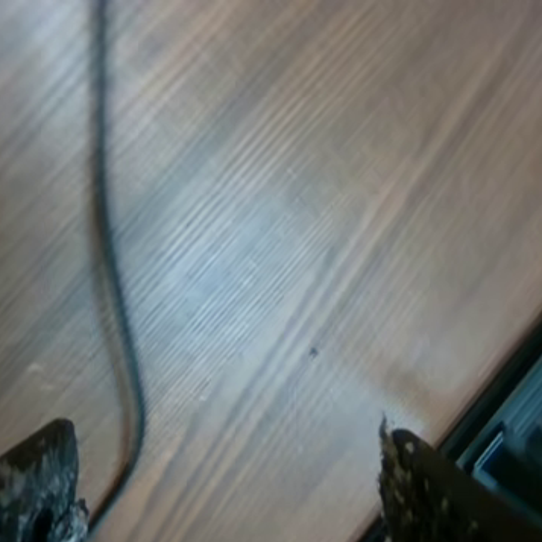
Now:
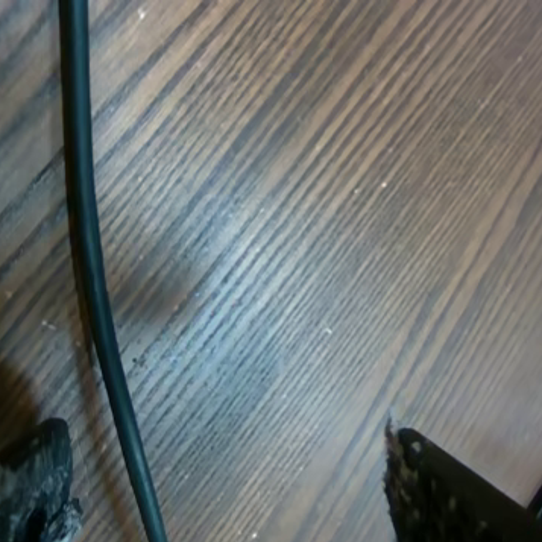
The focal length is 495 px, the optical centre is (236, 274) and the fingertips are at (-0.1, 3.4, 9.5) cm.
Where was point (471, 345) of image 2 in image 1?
[372, 290]
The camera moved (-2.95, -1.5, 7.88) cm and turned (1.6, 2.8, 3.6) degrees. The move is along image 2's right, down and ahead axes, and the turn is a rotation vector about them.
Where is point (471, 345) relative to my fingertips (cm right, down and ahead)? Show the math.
In image 1: (372, 290)
Lens distortion: small
Without the rotation = (372, 290) rotated by (-1.6, -2.8, -3.6) degrees = (348, 296)
Parallax in x = 348 − 471 = -123 px
Pixels from centre = 348 − 236 = 112 px
Depth = (focal length × move right − pixels from centre × move ahead) ÷ parallax = (495 × (-2.95) − 112 × 7.88) ÷ (-123) = (-1460.25 − 882.56) ÷ (-123) = -2342.81 ÷ (-123) = 19.0 cm
Right of the camera = (x − centre x) × depth ÷ focal length = (471 − 236) × 19.0 ÷ 495 = 9.0 cm
Down from the camera = (y − centre y) × depth ÷ focal length = (345 − 274) × 19.0 ÷ 495 = 2.7 cm
Offset = (right, down, depth) − fingertips = (9.0, 2.7, 19.0) − (-0.1, 3.4, 9.5) = (9.1, -0.7, 9.5) cm
Between the fingers? no
